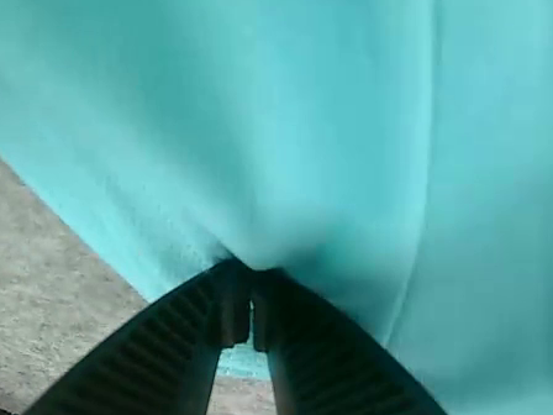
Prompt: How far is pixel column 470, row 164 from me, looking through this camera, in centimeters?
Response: 8.8cm.

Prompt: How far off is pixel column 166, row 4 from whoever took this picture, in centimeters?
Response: 7.9cm.

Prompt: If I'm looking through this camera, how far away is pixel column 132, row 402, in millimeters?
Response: 89mm.

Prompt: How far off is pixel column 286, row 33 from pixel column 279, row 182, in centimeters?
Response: 2.9cm.

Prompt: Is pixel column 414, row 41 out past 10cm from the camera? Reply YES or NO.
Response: NO.

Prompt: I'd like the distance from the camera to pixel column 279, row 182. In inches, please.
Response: 3.9in.

